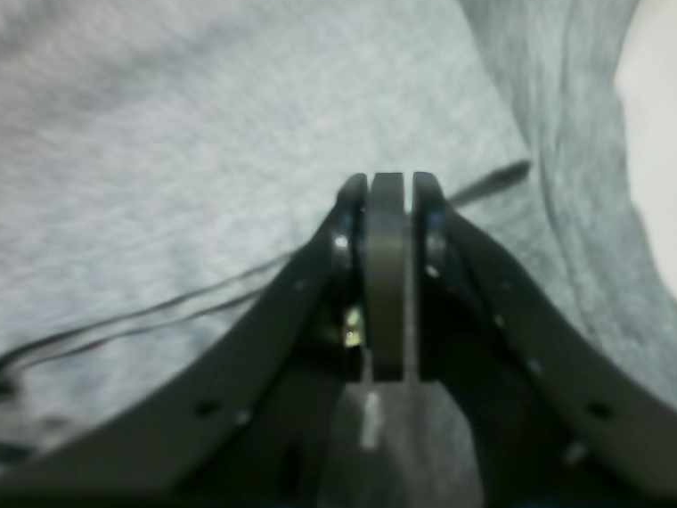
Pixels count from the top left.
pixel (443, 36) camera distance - 13.9 centimeters
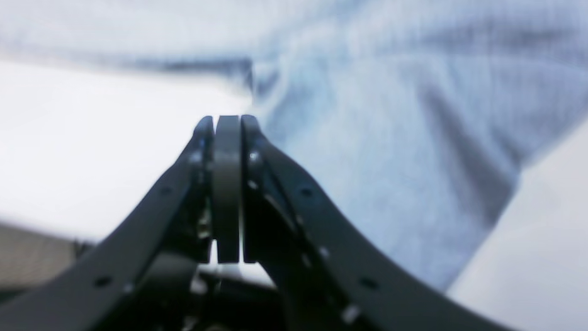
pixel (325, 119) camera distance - 23.5 centimeters
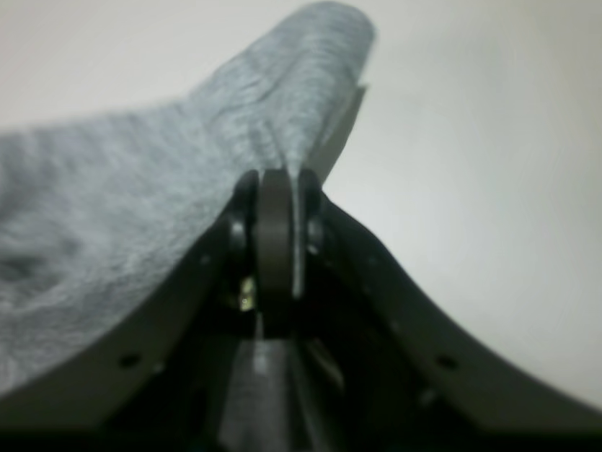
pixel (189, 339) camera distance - 6.4 centimeters
